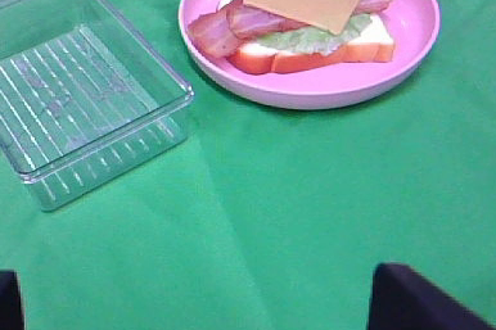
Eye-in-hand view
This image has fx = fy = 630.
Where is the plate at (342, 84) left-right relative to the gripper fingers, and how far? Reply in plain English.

Something like 123mm right.

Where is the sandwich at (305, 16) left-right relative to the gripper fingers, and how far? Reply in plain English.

Something like 96mm right.

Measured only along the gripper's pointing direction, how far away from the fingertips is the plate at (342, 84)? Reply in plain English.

It's 382mm.

